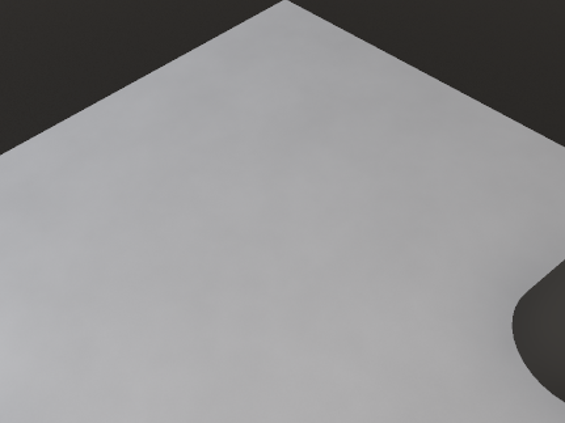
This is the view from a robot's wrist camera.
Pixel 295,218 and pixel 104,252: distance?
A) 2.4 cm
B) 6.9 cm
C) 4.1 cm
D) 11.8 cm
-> D)
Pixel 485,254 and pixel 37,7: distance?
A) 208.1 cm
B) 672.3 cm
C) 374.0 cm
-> A)
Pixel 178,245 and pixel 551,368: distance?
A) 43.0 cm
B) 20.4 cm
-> B)
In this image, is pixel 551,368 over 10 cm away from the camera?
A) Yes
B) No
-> A)
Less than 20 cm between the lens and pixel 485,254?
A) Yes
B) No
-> B)
